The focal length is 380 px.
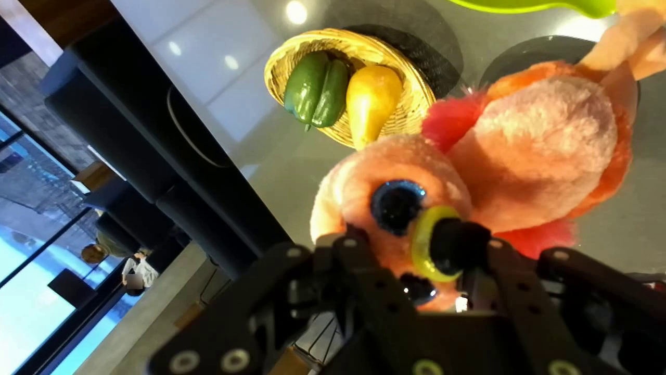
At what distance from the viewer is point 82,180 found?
206.85 inches

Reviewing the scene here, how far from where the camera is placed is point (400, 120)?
50.0cm

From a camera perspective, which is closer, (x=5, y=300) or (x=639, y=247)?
(x=639, y=247)

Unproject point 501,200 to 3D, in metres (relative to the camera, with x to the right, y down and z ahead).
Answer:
(0.071, 0.005, 0.163)

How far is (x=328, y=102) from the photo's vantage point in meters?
0.461

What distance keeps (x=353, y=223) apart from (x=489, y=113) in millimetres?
80

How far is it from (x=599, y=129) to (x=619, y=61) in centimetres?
5.0

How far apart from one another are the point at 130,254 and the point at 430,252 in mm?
5368

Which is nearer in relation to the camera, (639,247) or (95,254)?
(639,247)

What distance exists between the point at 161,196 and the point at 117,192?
2.688 meters

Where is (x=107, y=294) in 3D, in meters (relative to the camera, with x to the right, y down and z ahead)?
(-3.240, 1.514, 5.452)

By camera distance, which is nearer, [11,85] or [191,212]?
[191,212]

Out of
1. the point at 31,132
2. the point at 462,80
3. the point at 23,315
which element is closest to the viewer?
the point at 462,80

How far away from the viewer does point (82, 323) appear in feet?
17.087

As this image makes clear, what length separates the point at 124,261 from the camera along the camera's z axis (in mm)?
5471

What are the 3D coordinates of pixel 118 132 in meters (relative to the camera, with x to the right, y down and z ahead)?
(-1.186, -0.311, 2.101)

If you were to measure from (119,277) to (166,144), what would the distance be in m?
4.455

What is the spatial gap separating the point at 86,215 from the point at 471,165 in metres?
6.644

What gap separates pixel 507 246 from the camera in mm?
126

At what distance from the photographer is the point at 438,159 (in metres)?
0.154

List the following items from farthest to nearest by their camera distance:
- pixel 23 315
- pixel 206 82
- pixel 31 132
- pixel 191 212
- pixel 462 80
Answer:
pixel 31 132, pixel 23 315, pixel 191 212, pixel 206 82, pixel 462 80

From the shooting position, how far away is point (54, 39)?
2062 mm

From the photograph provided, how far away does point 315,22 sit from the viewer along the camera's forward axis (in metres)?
0.483
